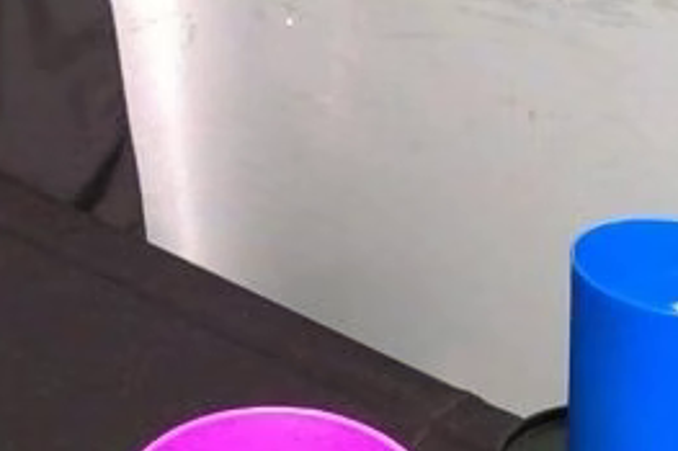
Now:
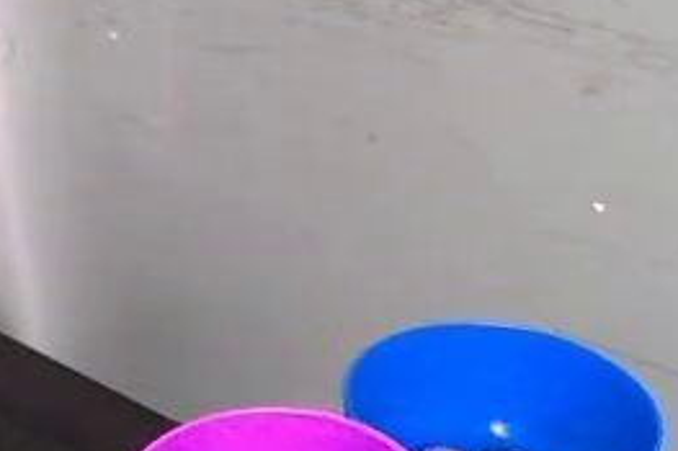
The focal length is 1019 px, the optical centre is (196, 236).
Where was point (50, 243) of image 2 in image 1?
[217, 212]
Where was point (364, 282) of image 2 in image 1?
[518, 248]
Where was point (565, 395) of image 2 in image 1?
out of view
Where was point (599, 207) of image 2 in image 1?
out of view
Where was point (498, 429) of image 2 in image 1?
out of view
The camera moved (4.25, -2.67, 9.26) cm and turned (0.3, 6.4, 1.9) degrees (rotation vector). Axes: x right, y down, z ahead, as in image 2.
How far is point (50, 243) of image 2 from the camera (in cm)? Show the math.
Same point in image 1: (217, 212)
Lens distortion: small
Corrected for the turn = (217, 212) rotated by (-0.3, -6.4, -1.9) degrees = (102, 218)
Disparity in x = 102 - 50 = 52 px
Pixels from centre = 102 - 196 = -94 px
Depth = (focal length * move right - pixels from centre * move ahead) / disparity = (1019 * 4.25 - (-94) * 9.26) / 52 = (4330.75 - (-870.44)) / 52 = 5201.19 / 52 = 100.0 cm
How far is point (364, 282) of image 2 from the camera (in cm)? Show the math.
Same point in image 1: (518, 248)
Lens distortion: small
Corrected for the turn = (518, 248) rotated by (-0.3, -6.4, -1.9) degrees = (397, 244)
Disparity in y = 244 - 282 = -38 px
Pixels from centre = 244 - 236 = 8 px
Depth = (focal length * move down - pixels from centre * move ahead) / disparity = (1019 * (-2.67) - 8 * 9.26) / (-38) = (-2720.73 - 74.08) / (-38) = -2794.81 / (-38) = 73.5 cm
